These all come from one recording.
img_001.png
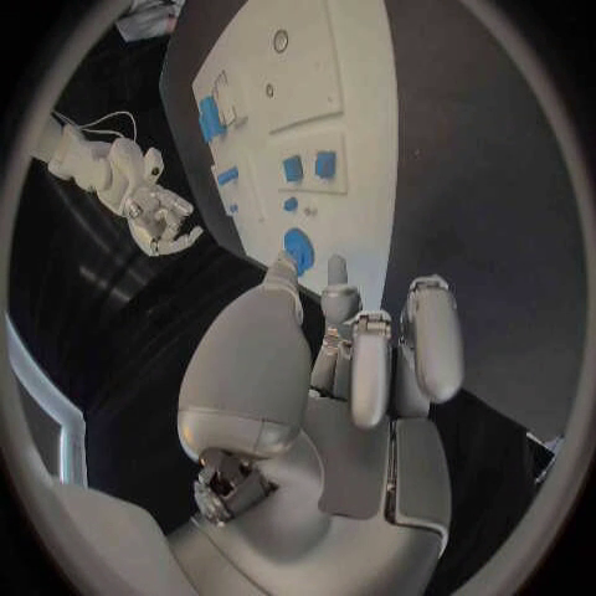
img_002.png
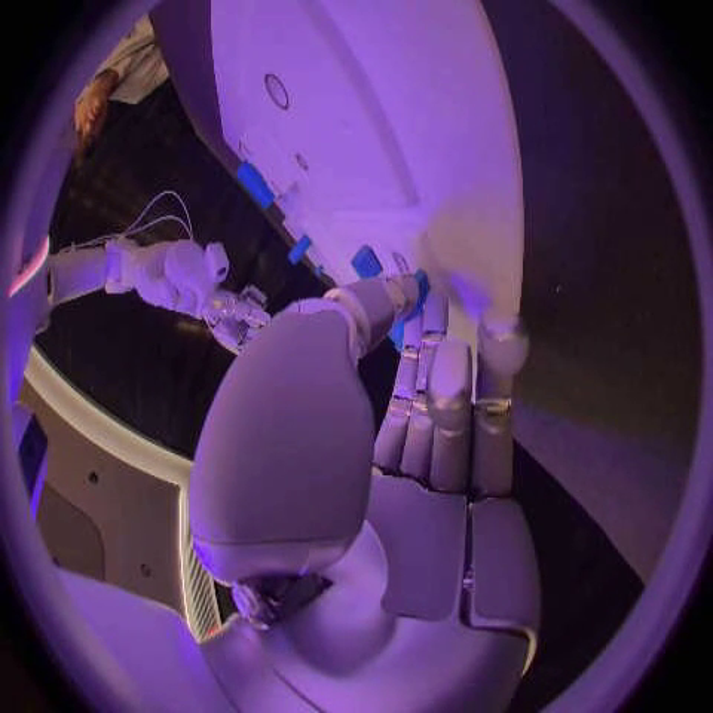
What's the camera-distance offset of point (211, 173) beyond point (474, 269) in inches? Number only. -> 11.9
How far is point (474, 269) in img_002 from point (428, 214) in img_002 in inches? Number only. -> 1.2
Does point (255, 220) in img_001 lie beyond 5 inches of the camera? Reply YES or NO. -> YES
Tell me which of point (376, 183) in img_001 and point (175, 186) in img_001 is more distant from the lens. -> point (175, 186) in img_001
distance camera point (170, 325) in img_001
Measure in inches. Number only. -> 27.6
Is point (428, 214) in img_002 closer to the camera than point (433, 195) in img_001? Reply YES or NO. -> YES
